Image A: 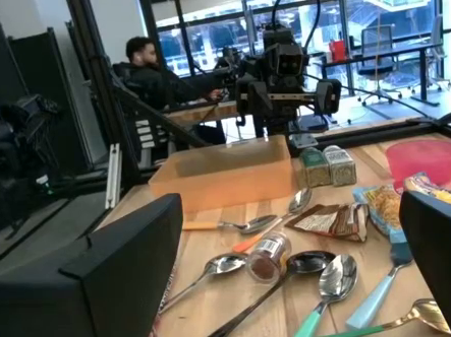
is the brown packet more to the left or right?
right
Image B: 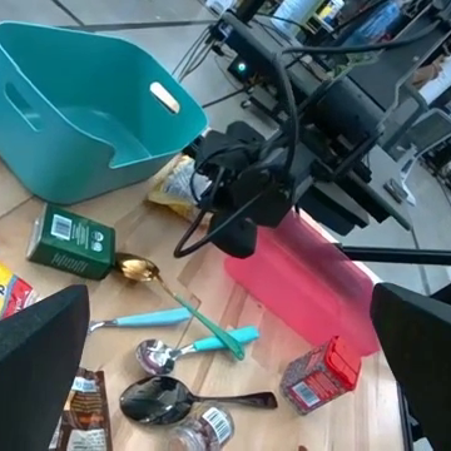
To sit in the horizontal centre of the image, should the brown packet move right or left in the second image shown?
right
